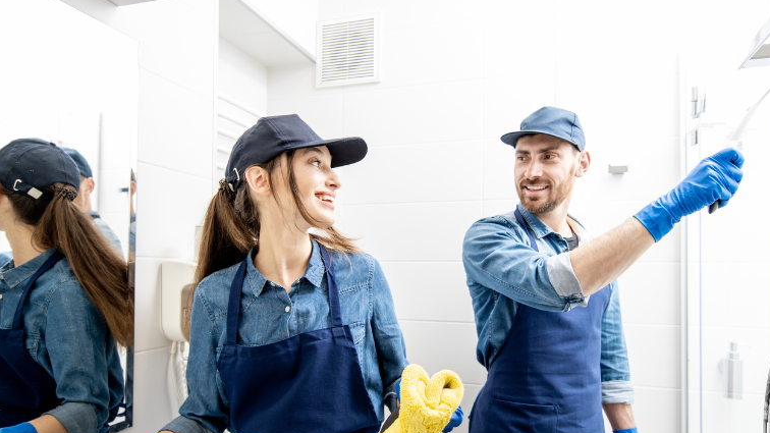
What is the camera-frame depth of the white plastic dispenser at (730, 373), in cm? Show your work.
Edges: (730, 342), (731, 398)
True span across the line of sight: about 11.4 cm
Span in pixels = sqrt((731 - 730)^2 + (398 - 342)^2) = 56 px
Focal length: about 530 px
Depth = focal length * true span / span in pixels = 530 * 11.4 / 56 = 107.9 cm
